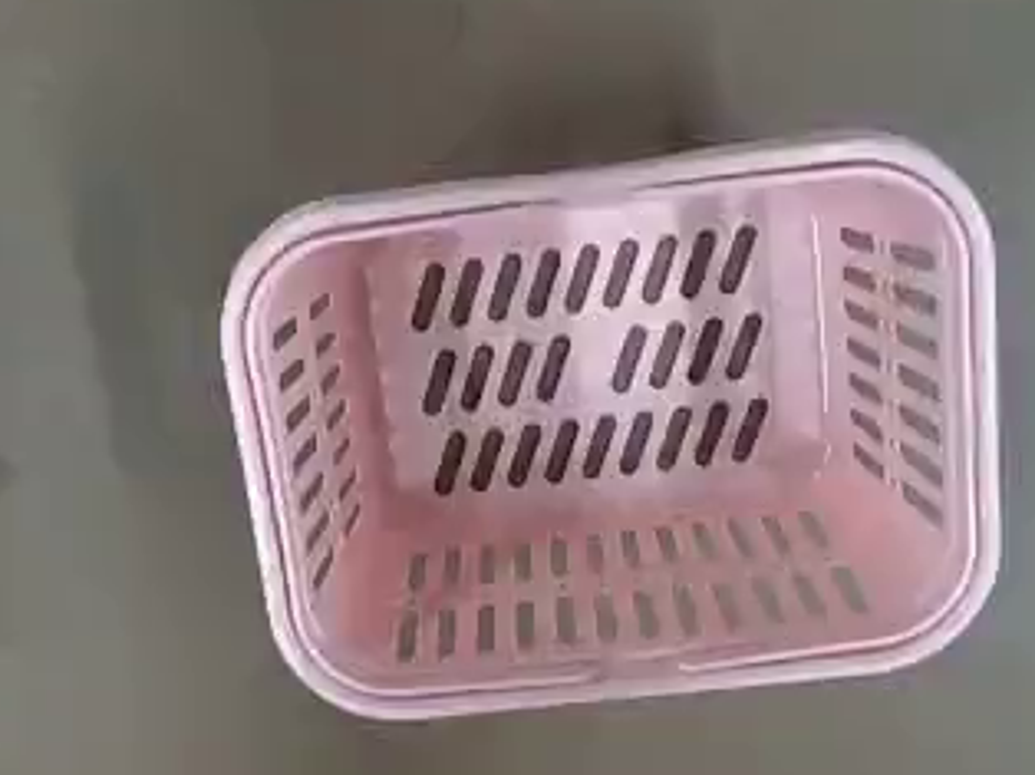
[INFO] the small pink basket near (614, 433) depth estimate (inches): 24.5
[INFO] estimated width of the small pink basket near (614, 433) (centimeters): 27.5
